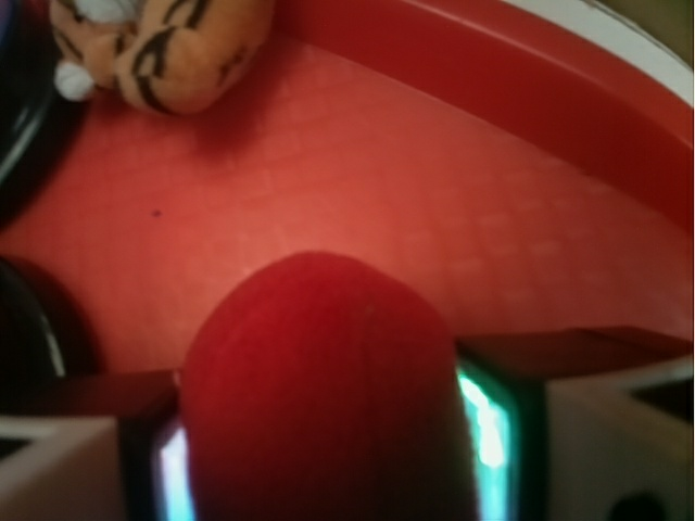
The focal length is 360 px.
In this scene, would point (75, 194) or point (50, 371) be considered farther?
point (75, 194)

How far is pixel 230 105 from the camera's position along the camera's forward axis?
3.48 inches

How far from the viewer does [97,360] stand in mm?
77

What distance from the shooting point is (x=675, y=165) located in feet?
0.20

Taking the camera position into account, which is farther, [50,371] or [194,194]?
[194,194]

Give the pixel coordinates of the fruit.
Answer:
(326,402)

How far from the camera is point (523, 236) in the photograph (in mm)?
75

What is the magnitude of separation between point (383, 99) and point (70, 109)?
3.24 inches

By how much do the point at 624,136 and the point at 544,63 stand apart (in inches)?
0.84

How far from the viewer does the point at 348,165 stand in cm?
8.2

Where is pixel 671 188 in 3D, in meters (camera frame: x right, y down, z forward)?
(0.069, -0.016, 0.066)

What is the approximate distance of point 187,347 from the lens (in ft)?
0.25

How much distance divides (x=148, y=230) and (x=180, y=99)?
3.3 cm

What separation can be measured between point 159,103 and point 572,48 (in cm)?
7.7

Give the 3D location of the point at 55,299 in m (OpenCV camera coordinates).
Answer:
(-0.061, 0.007, 0.075)

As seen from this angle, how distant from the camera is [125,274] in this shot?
82mm

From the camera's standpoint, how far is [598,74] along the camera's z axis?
6.1cm
